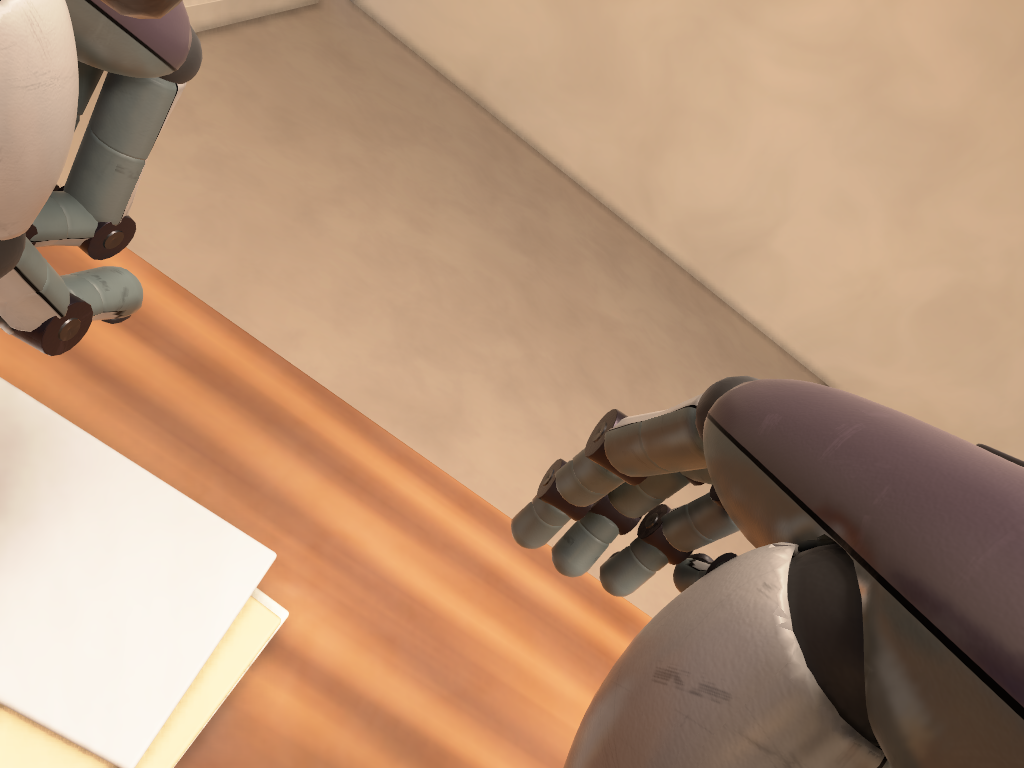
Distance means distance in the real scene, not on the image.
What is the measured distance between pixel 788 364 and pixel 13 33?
2.98 m

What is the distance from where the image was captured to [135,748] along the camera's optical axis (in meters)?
0.22

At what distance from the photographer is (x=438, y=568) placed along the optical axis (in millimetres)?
349

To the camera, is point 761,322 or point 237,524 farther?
point 761,322

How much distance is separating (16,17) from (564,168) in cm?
273.2

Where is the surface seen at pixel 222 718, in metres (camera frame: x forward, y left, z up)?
(0.256, 0.112, -0.129)

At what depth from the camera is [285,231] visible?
5.258 ft

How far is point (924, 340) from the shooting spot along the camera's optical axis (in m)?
2.68

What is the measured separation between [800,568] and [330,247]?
66.55 inches

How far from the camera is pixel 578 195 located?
2659 mm

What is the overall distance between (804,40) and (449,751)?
8.309ft

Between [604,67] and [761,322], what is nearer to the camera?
[604,67]

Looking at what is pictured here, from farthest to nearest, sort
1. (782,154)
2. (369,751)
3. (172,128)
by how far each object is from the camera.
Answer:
(782,154) → (172,128) → (369,751)

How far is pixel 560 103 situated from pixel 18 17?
2668 millimetres

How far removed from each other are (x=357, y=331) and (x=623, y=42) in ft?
5.17

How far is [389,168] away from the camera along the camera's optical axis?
2.02m

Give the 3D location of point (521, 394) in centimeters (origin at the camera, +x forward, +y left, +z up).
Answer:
(172.6, -2.5, -2.7)

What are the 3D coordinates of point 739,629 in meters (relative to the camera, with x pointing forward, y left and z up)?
(0.077, -0.026, -0.028)

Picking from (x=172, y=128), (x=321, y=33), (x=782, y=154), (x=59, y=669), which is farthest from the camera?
(x=782, y=154)

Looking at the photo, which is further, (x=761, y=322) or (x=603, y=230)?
(x=761, y=322)

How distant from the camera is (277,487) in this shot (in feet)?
1.07

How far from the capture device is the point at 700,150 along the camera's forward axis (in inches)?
98.82

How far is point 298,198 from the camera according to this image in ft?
5.58
